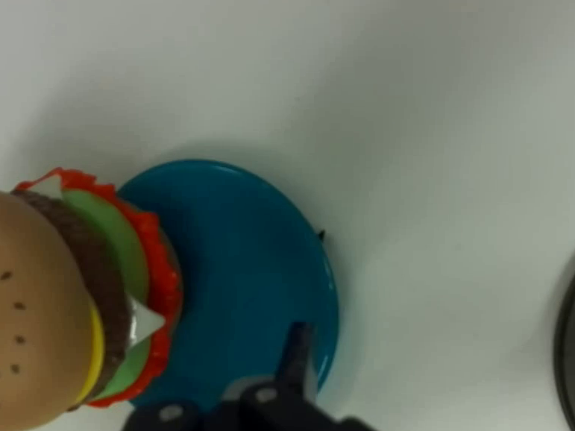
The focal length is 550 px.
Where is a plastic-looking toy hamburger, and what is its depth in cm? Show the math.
Position in the image: (30, 282)
Endpoints: (1, 192), (54, 418)
Apparent span = √((54 − 1)² + (418 − 192)²) = 232 px
Real span ≈ 6.2 cm
Depth = focal length × real span ÷ apparent span = 550 × 6.2 ÷ 232 = 14.7 cm
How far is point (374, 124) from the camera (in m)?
0.176
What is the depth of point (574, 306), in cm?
16.8
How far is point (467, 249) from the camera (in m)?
0.175
